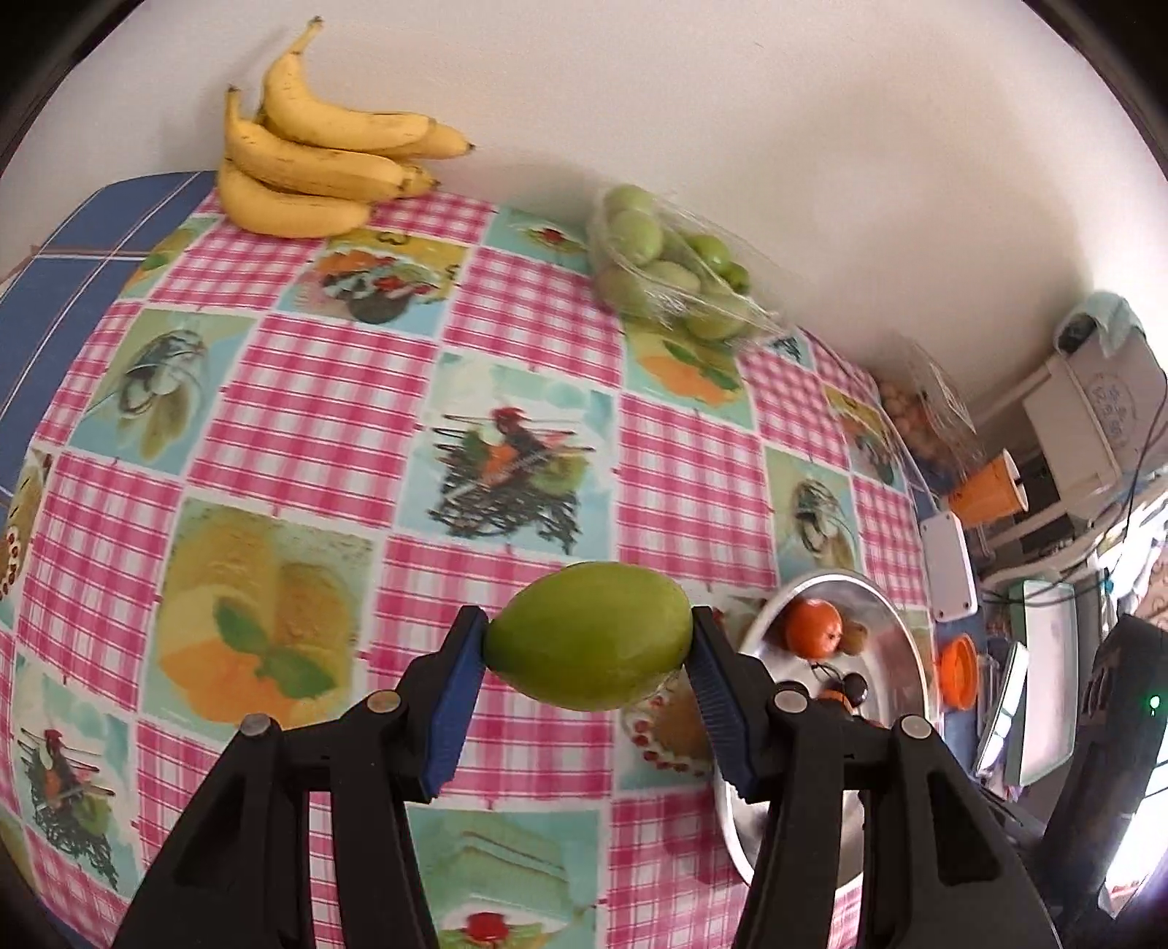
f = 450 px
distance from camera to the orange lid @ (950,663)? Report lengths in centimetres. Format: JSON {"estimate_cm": 32.7}
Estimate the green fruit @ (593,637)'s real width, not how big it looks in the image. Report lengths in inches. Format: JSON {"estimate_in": 1.8}
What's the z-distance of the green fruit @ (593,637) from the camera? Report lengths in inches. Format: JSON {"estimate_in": 3.8}
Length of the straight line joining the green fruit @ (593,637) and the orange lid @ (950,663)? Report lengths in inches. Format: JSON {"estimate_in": 18.4}
